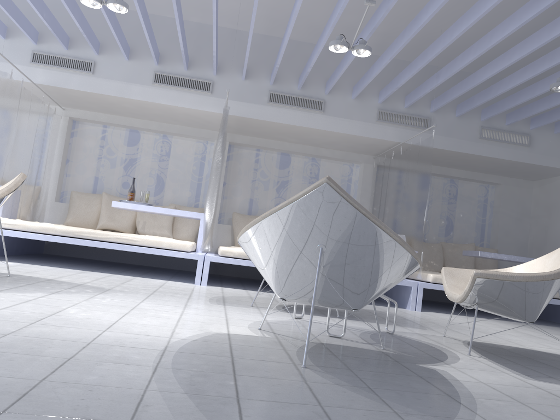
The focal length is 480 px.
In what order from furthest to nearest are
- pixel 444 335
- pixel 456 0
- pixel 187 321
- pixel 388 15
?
pixel 388 15, pixel 456 0, pixel 444 335, pixel 187 321

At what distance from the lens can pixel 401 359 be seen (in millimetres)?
2295

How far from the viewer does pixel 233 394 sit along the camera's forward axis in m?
1.41

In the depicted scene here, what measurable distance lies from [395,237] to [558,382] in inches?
41.5

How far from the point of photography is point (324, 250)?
6.72ft

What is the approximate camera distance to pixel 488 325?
4515 mm

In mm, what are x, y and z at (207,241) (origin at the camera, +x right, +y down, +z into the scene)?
(-726, 321, 4862)

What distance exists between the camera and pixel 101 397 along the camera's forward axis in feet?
4.08

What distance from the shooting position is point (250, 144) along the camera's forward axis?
6940 millimetres

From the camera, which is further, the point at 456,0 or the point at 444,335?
the point at 456,0

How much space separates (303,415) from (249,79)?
17.0ft

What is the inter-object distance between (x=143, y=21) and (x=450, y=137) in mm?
3977

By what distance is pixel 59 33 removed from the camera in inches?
212

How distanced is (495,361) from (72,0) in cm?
472

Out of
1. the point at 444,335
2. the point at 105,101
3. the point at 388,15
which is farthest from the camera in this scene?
the point at 105,101

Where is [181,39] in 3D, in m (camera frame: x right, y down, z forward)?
(-1.01, -1.75, 4.98)

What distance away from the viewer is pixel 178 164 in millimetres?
6986

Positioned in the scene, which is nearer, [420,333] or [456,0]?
[420,333]

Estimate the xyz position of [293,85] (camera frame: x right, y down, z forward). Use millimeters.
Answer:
(167, -1559, 6050)

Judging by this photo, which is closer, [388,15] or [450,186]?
[388,15]

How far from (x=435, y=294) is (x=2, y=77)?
611cm

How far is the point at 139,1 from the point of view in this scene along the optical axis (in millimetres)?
4376

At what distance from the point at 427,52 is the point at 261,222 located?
11.3 feet
